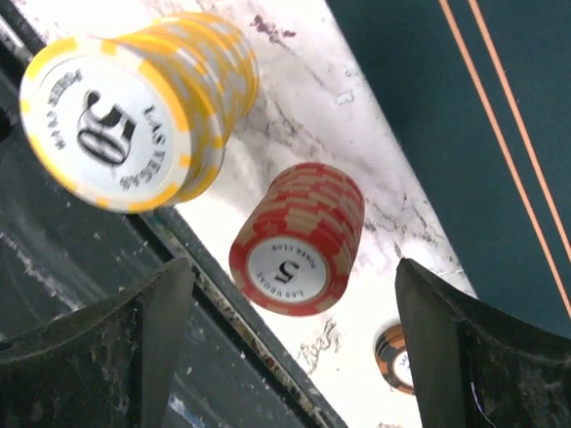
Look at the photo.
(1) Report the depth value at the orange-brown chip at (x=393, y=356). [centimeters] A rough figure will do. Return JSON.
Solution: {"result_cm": 19}
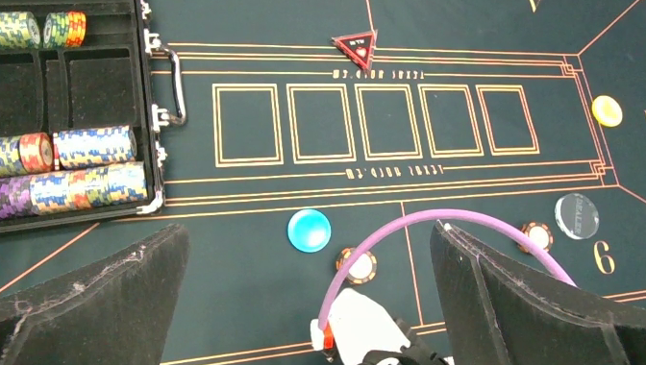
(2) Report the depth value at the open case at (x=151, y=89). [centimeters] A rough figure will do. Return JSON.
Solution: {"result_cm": 47}
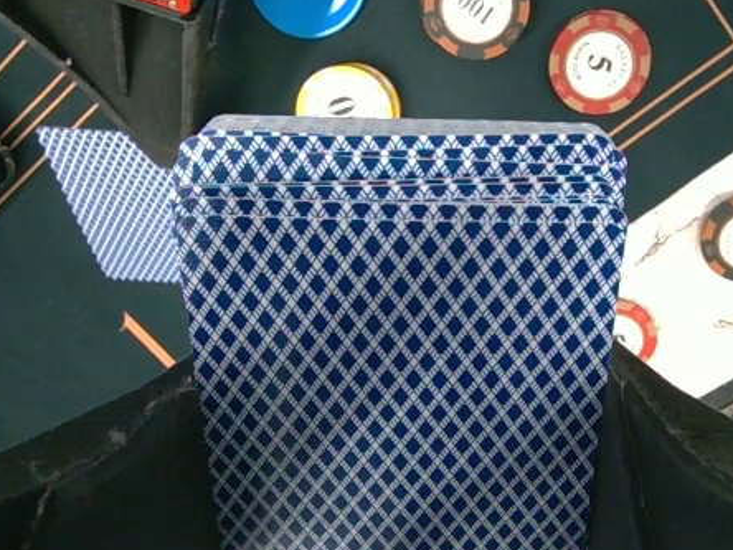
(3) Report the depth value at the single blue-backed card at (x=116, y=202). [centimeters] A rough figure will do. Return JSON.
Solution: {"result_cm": 35}
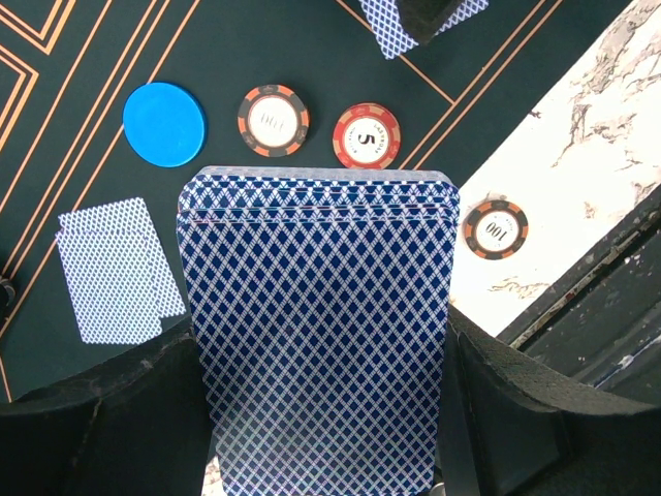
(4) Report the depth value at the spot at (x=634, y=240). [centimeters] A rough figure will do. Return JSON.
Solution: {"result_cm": 29}
